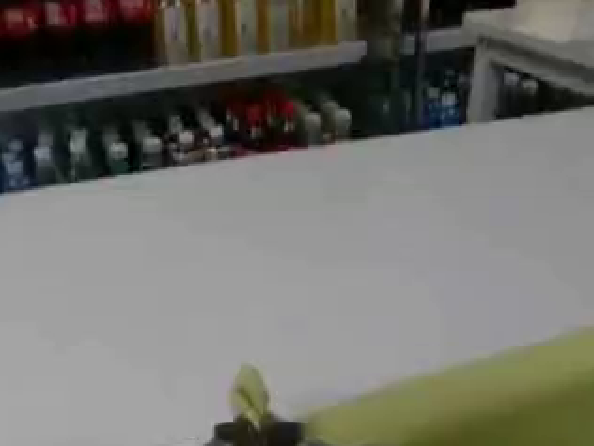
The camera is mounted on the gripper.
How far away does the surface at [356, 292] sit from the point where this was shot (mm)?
406
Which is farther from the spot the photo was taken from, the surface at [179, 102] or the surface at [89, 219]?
surface at [179, 102]
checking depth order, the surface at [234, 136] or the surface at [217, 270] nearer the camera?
surface at [217, 270]
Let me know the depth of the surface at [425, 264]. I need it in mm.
437
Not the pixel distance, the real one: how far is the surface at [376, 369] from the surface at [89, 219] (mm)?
288
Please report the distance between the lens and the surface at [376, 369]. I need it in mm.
338
